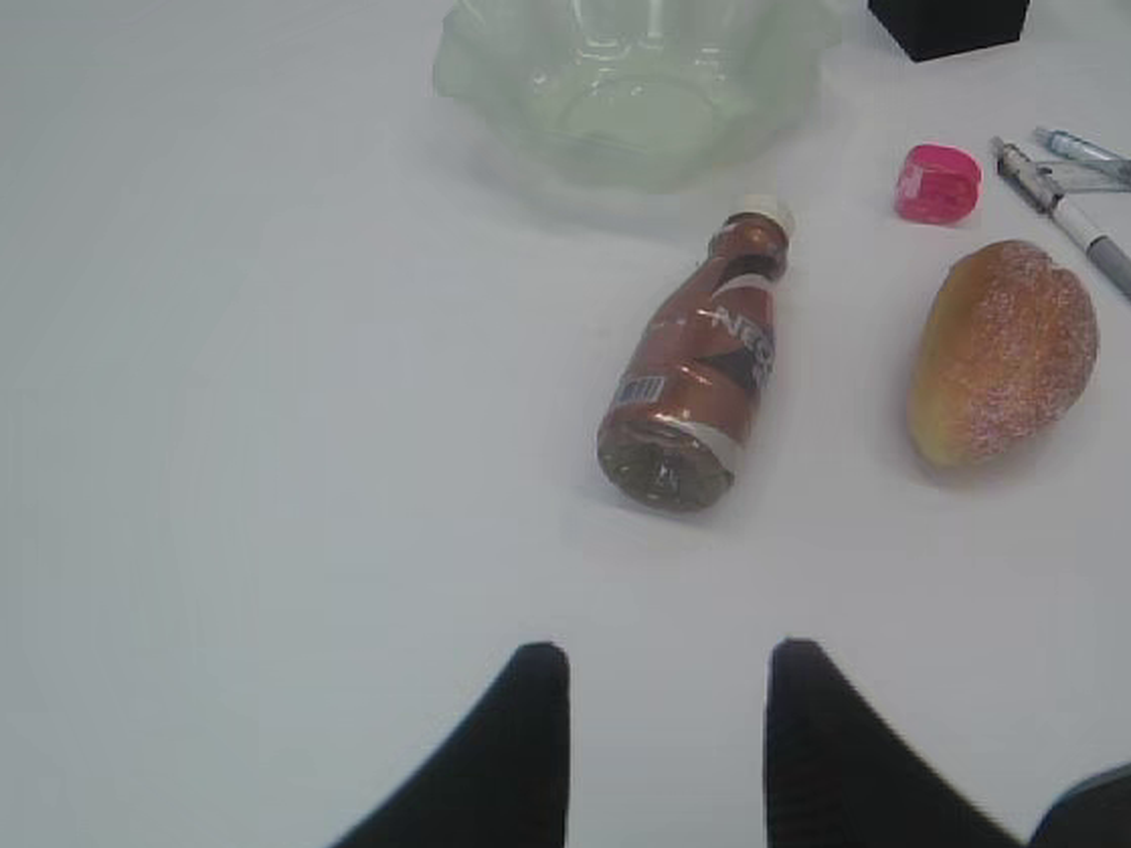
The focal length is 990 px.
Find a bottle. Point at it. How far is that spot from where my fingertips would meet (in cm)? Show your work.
Where the fingertips would meet: pixel (667, 715), depth ≈ 12.0 cm
Bottle: pixel (699, 377), depth ≈ 39.0 cm
Ahead = object depth - fingertip depth = 39.0 - 12.0 = 27.0 cm
Right of the fingertips ≈ 1.7 cm
Down from the fingertips ≈ -6.1 cm
Distance = √(ahead² + right² + down²) = √(27.0² + 1.7² + (-6.1)²) = 27.7 cm
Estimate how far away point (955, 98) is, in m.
0.59
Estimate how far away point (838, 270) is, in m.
0.51
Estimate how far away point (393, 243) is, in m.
0.54
